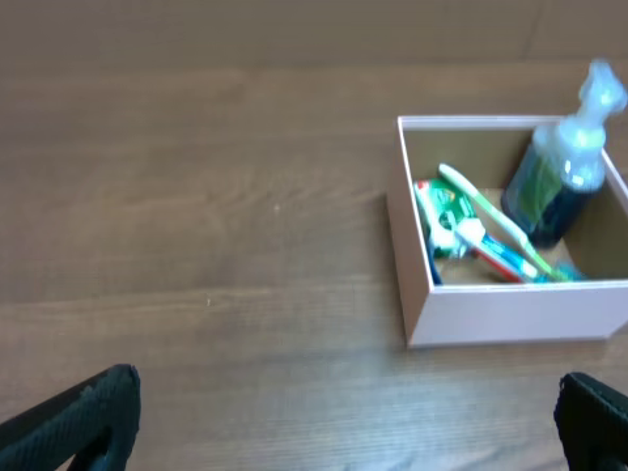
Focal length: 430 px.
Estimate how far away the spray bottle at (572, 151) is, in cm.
38.6
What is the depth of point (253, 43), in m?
0.593
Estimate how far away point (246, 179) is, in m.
0.486
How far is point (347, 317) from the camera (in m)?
0.389
